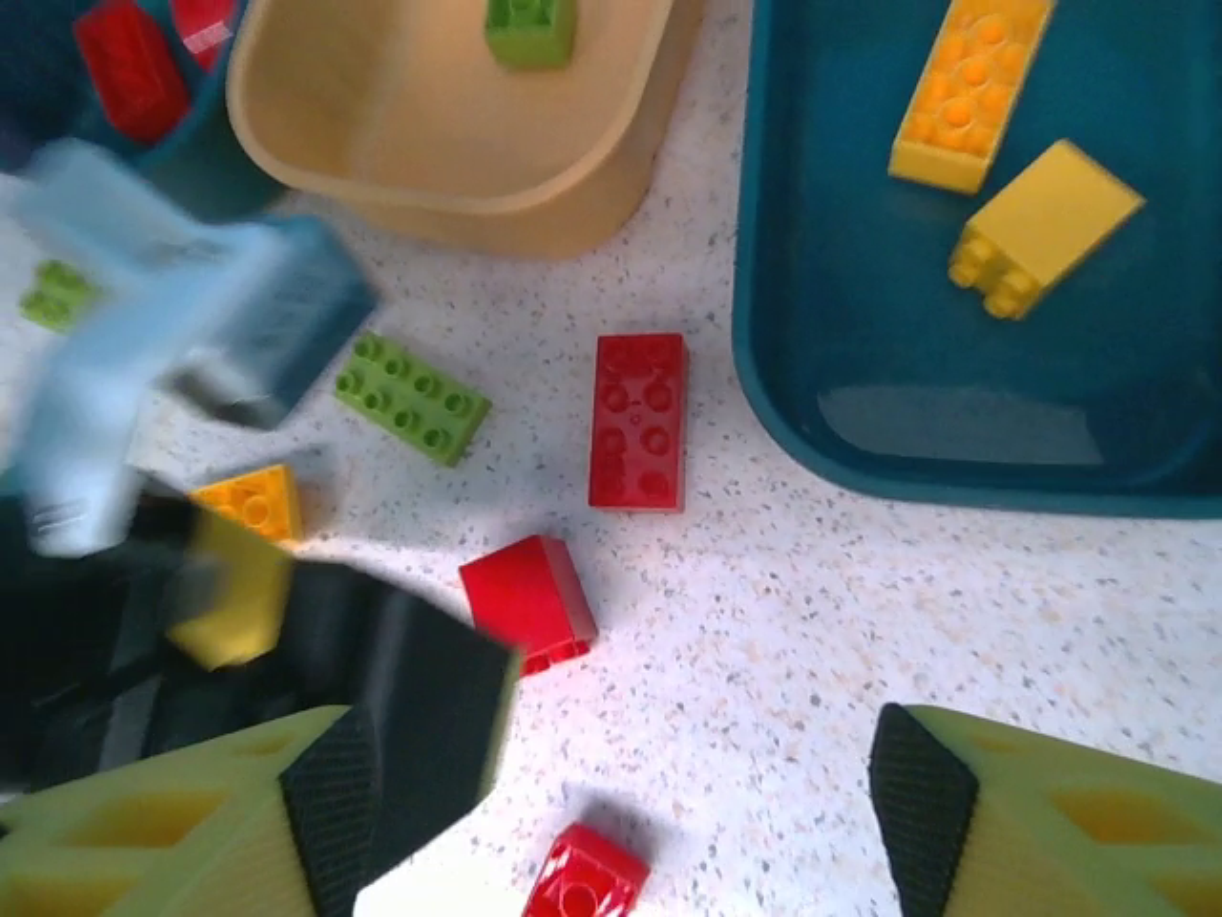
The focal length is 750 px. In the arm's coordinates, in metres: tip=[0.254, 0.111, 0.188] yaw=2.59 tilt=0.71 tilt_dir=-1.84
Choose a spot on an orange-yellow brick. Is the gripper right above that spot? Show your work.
Orange-yellow brick: at (948, 142)
Where the gripper would land: (742, 670)
Gap right in the image: about 0.079 m
Gap up in the image: about 0.174 m
Image right, in the arm's axes = (cos(yaw), sin(yaw)) = (cos(2.59), sin(2.59)) = (-0.852, 0.524)
Image up, in the arm's axes = (-sin(yaw), cos(yaw)) = (-0.524, -0.852)
Move = gap right * image right + gap up * image up = 0.079 * (-0.852, 0.524) + 0.174 * (-0.524, -0.852) = (-0.158, -0.107) m
New position = tip + move = (0.254, 0.111) + (-0.158, -0.107) = (0.096, 0.004) m
Distance to move = sqrt((-0.158)^2 + (-0.107)^2) = 0.191 m
Lined up (within 0.02 m)? 0.191 >= 0.02, so no
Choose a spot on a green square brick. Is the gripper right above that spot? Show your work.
Green square brick: at (384, 383)
Where the gripper would land: (742, 670)
Gap right in the image: about -0.139 m
Gap up in the image: about 0.114 m
Image right, in the arm's axes = (cos(yaw), sin(yaw)) = (cos(2.59), sin(2.59)) = (-0.852, 0.524)
Image up, in the arm's axes = (-sin(yaw), cos(yaw)) = (-0.524, -0.852)
Move = gap right * image right + gap up * image up = -0.139 * (-0.852, 0.524) + 0.114 * (-0.524, -0.852) = (0.059, -0.170) m
New position = tip + move = (0.254, 0.111) + (0.059, -0.170) = (0.313, -0.059) m
Distance to move = sqrt(0.059^2 + (-0.170)^2) = 0.180 m
Lined up (within 0.02 m)? 0.180 >= 0.02, so no
